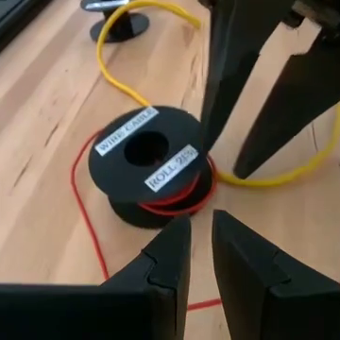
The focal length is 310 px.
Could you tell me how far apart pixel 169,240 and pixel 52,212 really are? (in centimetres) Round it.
Roughly 14 cm.

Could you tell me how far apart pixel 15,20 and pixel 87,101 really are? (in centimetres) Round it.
Roughly 20 cm.

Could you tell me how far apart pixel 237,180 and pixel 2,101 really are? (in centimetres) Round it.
Roughly 23 cm.

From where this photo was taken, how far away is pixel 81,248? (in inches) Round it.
Estimated at 7 in.

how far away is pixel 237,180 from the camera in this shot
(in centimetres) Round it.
That's 19 cm.

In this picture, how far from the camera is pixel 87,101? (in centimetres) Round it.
Its depth is about 27 cm.

